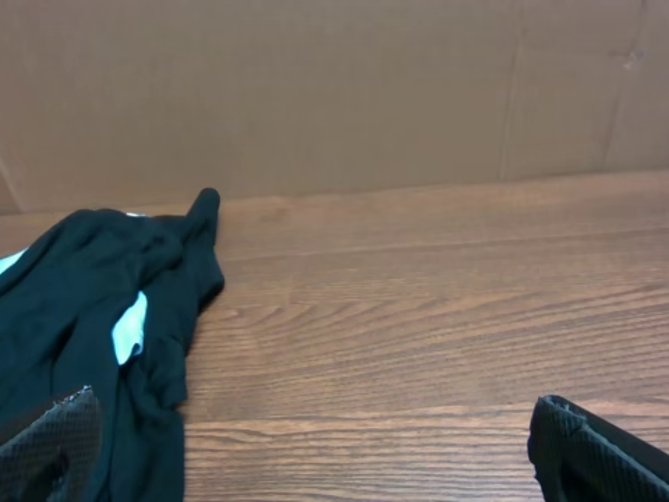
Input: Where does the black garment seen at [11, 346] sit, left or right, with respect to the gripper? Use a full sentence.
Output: The lateral correction needed for the black garment seen at [11, 346] is to the left.
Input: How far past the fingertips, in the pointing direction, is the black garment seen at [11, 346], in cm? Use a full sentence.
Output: The remaining forward travel before the fingers are even with the black garment seen at [11, 346] is 18.4 cm.
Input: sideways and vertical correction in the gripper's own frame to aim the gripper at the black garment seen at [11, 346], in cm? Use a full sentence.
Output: It's 21.6 cm to the left and 12.7 cm down in the gripper's frame.
